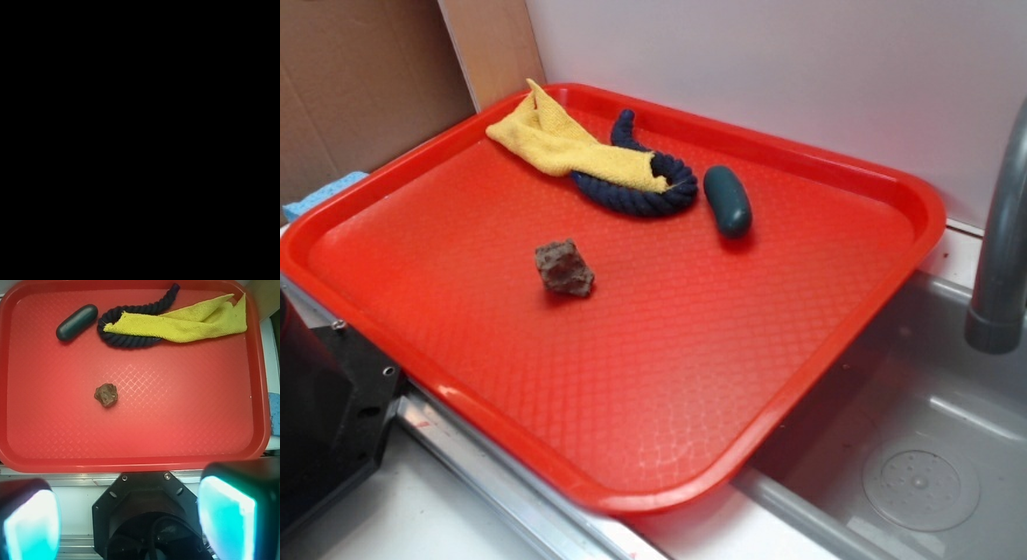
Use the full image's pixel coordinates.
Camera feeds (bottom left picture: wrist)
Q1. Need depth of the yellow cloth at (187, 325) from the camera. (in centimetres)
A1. Around 28.1 centimetres.

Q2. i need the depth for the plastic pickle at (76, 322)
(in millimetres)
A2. Around 277 millimetres.

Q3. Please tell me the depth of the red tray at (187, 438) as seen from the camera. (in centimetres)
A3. Around 29.0 centimetres.

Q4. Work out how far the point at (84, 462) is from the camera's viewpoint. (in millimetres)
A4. Around 271 millimetres.

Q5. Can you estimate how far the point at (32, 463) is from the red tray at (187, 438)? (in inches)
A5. Around 9.1 inches.

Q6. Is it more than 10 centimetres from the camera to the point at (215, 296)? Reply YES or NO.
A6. YES.

